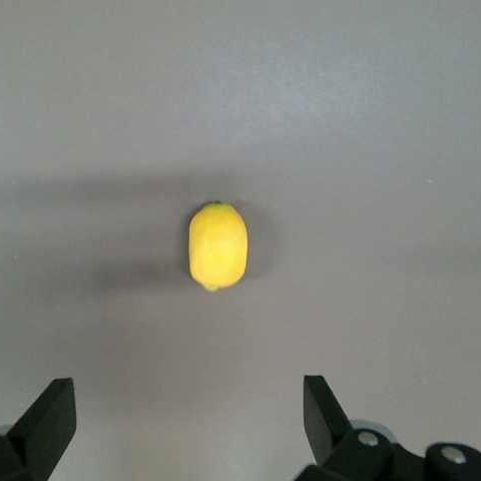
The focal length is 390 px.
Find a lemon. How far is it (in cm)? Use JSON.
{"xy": [217, 246], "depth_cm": 37.5}
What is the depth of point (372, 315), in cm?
44.2
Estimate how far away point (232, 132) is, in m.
0.389
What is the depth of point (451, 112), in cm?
38.0
